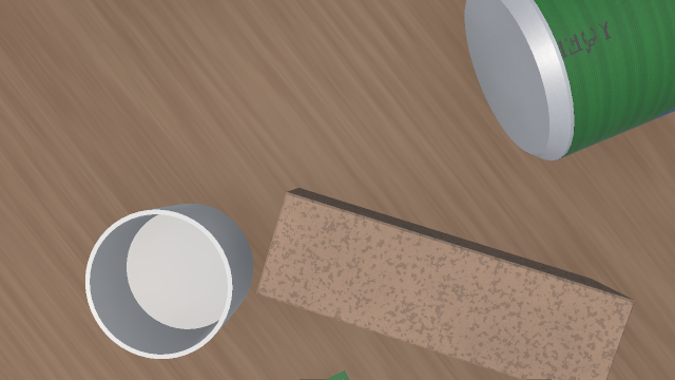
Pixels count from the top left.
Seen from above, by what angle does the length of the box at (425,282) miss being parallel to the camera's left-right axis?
17°
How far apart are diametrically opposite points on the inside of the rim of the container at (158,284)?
5.1cm
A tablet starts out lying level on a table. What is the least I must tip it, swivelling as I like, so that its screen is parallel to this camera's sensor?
5°
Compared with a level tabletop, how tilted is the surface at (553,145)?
72°
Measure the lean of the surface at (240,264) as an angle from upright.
1°
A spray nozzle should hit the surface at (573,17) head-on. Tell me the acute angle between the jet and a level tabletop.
84°
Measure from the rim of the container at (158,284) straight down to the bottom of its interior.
2.5cm
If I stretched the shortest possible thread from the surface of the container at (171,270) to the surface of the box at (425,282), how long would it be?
0.8cm
